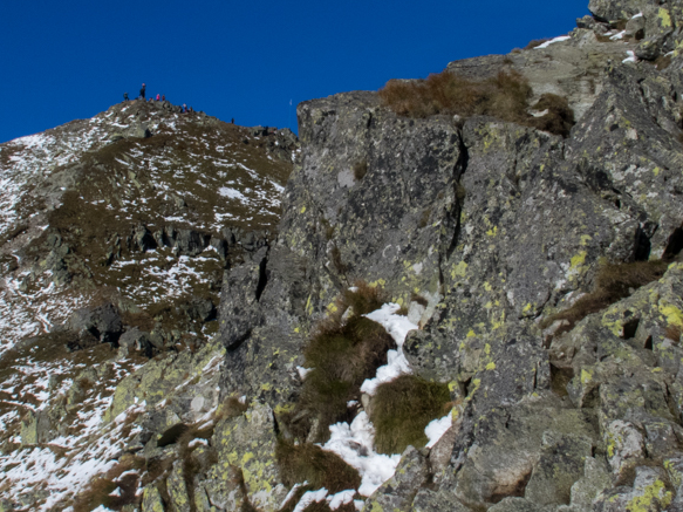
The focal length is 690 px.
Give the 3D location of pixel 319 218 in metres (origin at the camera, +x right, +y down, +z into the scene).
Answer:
(-0.84, -1.33, 24.71)

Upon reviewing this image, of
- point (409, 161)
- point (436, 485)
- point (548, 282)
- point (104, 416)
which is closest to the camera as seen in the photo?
point (436, 485)

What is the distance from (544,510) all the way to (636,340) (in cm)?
385

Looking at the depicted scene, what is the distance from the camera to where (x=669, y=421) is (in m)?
11.3

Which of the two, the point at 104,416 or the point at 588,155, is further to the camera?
the point at 104,416

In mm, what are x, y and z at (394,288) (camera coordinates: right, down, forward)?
(1563, 1001, 21178)

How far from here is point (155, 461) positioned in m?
25.3

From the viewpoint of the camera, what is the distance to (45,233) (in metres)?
72.3

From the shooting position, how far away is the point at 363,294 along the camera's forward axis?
21544 millimetres

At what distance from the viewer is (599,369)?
1303 cm

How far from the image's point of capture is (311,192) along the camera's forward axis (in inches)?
1006

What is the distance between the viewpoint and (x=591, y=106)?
795 inches

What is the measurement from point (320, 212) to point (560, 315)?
35.8 feet

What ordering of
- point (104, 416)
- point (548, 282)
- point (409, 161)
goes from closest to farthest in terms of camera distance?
point (548, 282)
point (409, 161)
point (104, 416)

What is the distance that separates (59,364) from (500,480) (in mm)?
43076

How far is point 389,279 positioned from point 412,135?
486 centimetres

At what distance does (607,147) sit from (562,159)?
1184 millimetres

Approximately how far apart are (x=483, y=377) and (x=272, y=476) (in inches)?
257

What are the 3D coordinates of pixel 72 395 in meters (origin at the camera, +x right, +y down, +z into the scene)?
(-15.61, 8.07, 39.12)

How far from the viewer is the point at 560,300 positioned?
655 inches

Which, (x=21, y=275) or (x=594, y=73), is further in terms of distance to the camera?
(x=21, y=275)

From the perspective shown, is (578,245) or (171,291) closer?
(578,245)

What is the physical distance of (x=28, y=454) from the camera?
35.7 metres
